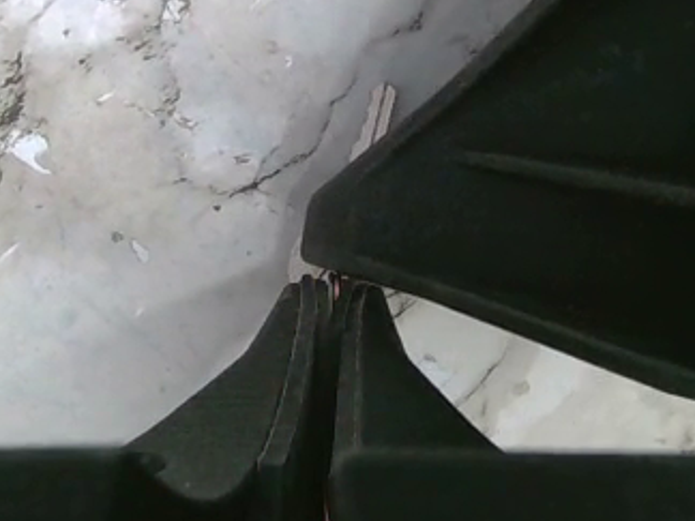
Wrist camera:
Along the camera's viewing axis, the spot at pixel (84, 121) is 14.8 cm out.
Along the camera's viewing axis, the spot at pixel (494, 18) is 16.2 cm out.
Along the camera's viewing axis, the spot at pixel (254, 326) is 17.1 cm out.
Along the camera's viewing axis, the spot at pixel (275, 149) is 15.9 cm out.
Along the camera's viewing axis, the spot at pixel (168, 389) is 17.0 cm out.
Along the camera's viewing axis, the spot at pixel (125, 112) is 14.9 cm out.
